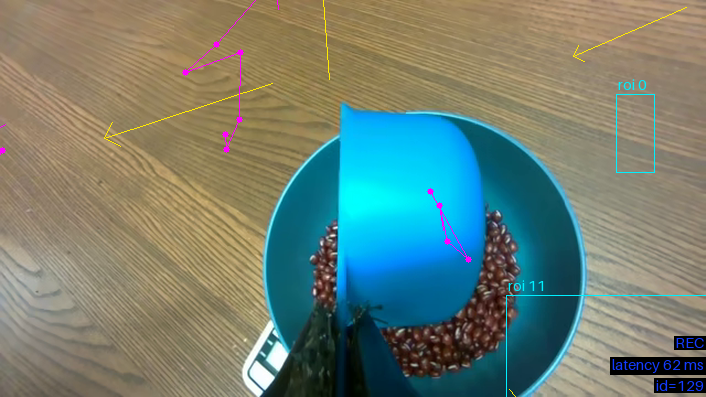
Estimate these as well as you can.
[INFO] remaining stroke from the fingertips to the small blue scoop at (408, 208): 2.2 cm
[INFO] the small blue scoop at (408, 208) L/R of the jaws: right
